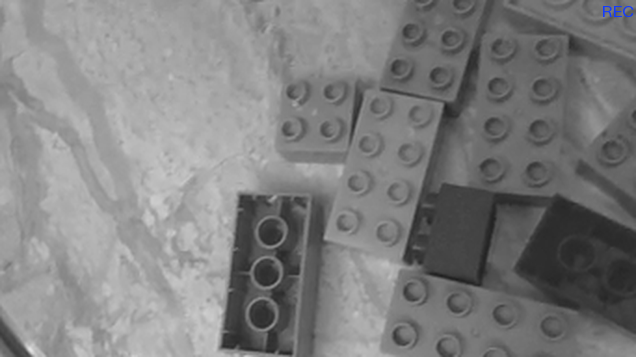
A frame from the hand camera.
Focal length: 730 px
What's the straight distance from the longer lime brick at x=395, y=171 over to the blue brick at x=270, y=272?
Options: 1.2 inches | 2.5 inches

2.5 inches

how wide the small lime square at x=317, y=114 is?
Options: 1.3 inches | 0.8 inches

1.3 inches

